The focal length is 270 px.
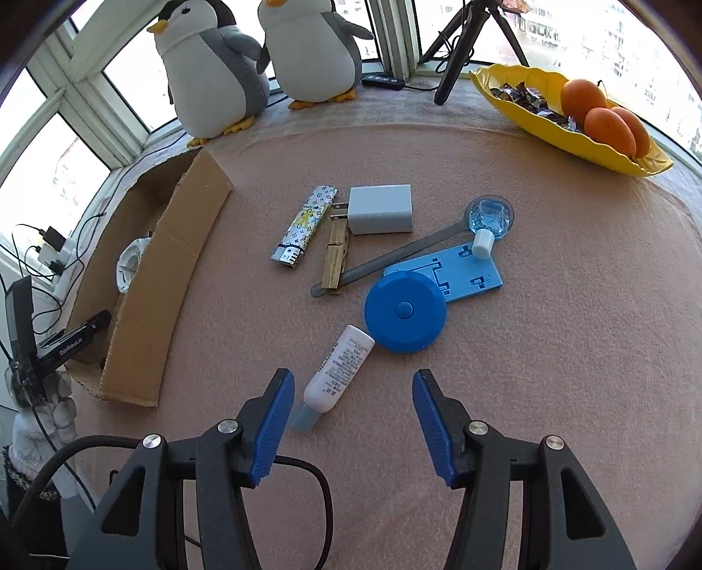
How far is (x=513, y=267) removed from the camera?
0.554 feet

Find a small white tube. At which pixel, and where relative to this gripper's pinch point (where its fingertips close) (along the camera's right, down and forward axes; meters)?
(340,368), offset (-0.008, 0.000, 0.022)

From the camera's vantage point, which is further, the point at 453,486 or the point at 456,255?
the point at 456,255

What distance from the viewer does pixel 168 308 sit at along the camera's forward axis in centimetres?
20.0

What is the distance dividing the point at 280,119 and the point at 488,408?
0.430 meters

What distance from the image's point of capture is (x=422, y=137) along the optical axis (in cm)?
23.9

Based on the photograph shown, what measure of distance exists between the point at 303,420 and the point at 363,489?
5.8 cm

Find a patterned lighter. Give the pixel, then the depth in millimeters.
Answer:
[302, 226], 208 millimeters

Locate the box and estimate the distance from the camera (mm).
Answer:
[176,263], 204 mm

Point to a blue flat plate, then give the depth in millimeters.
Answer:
(465,276), 168 millimeters

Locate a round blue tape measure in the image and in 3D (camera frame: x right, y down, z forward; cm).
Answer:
(406,311), at (3.1, 0.4, 15.7)

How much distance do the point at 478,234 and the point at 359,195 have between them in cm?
9.1

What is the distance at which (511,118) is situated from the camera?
19.6cm

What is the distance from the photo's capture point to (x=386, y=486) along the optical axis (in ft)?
0.444

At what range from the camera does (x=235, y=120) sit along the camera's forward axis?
1.090 feet

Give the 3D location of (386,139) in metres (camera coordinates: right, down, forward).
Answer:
(0.036, -0.175, 0.248)

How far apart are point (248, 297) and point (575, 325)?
0.249 meters

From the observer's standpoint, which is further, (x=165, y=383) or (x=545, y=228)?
(x=165, y=383)

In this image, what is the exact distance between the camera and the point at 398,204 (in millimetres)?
182

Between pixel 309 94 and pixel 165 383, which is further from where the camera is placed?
pixel 309 94

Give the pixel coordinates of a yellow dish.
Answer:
(565,127)

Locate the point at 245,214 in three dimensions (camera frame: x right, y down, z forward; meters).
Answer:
(-0.107, -0.091, 0.247)

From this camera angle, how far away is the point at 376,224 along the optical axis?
0.190m
